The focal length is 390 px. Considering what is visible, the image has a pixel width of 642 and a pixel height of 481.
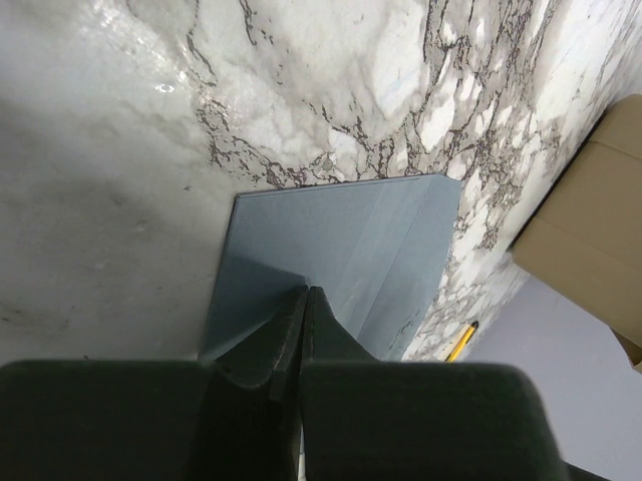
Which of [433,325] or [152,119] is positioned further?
[433,325]

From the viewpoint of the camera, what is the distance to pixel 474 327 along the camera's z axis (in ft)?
1.956

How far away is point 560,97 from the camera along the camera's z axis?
0.254 m

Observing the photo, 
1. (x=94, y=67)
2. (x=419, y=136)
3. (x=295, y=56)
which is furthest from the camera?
(x=419, y=136)

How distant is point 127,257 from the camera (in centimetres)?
8.6

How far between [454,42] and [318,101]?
0.062 meters

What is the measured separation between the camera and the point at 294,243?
0.421 feet

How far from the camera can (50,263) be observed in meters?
0.074

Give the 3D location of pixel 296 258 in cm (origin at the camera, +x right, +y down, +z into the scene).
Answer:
(-1.0, 0.4, 13.4)

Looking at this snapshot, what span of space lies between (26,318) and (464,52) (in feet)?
0.490

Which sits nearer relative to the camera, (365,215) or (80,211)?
(80,211)

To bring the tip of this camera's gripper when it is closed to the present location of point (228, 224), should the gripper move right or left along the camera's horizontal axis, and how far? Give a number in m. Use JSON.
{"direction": "left", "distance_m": 0.018}

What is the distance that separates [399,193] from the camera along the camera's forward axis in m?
0.162

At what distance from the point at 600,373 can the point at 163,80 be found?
973 mm

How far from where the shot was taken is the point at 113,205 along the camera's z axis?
0.077m

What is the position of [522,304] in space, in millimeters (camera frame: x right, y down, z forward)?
(443, 132, 875)

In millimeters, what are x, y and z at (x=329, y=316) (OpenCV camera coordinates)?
(1, 20, 110)

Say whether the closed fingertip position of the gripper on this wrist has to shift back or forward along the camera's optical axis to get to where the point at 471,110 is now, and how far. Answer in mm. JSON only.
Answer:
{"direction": "forward", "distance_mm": 20}

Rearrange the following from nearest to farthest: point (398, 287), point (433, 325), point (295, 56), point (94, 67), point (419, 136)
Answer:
1. point (94, 67)
2. point (295, 56)
3. point (419, 136)
4. point (398, 287)
5. point (433, 325)

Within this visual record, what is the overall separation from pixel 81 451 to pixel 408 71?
12.3 cm

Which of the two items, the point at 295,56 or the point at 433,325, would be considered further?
the point at 433,325

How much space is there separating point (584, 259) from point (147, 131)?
16.93 inches

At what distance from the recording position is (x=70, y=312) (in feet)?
0.274

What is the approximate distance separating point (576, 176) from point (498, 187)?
0.196 m

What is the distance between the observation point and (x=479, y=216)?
0.913 ft

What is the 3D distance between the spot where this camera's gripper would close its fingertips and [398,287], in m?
0.092

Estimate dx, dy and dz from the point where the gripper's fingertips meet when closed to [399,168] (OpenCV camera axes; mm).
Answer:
(36, -48, 3)
